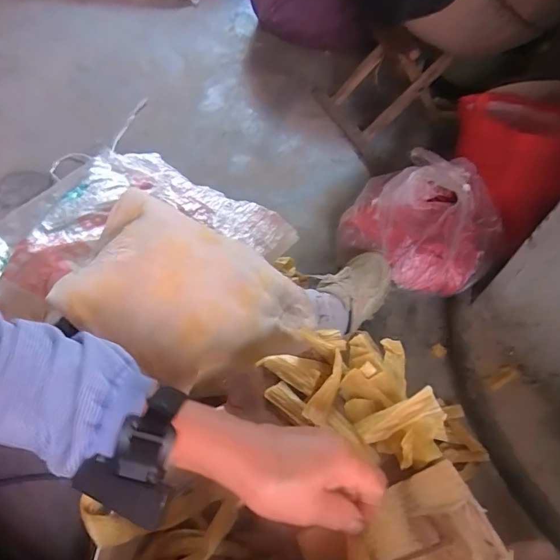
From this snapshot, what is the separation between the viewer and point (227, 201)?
0.870 metres

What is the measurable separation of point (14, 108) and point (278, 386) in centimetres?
119.2

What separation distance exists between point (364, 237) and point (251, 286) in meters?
0.448

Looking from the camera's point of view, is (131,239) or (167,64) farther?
(167,64)

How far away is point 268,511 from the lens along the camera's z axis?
294mm

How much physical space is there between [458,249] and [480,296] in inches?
3.80

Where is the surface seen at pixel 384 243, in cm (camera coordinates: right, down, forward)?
(19.6, -6.8, 85.4)

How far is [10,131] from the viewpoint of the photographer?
1.123 meters

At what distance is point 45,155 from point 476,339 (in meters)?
1.025

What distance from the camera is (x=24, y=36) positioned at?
1428mm

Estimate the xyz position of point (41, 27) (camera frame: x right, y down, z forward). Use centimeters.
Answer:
(-78.1, -82.5, 144.9)

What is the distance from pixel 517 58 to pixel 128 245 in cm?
115.7

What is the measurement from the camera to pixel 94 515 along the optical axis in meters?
0.340

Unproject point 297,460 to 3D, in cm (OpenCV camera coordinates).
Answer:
(1.2, 12.3, 30.3)

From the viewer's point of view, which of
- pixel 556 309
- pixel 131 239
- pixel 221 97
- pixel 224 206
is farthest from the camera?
pixel 221 97

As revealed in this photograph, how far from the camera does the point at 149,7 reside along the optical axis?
171.4cm

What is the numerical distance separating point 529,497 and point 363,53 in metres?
1.165

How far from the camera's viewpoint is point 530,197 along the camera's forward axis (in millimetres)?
857

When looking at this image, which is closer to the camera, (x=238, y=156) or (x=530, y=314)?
(x=530, y=314)

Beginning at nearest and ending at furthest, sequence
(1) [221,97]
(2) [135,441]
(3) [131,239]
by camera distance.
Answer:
1. (2) [135,441]
2. (3) [131,239]
3. (1) [221,97]

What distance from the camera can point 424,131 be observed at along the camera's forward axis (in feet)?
3.868

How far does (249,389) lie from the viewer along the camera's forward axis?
0.411 metres

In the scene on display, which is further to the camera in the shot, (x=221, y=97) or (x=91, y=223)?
(x=221, y=97)
